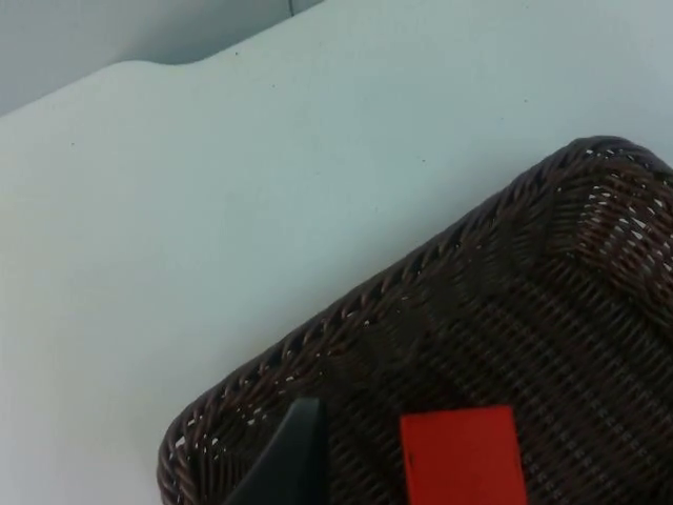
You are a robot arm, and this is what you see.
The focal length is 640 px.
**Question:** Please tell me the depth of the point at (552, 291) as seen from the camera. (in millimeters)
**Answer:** About 362 mm

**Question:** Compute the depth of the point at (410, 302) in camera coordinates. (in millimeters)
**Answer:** About 323 mm

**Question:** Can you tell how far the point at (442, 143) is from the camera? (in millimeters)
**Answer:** About 412 mm

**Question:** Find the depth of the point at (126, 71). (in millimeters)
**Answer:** About 442 mm

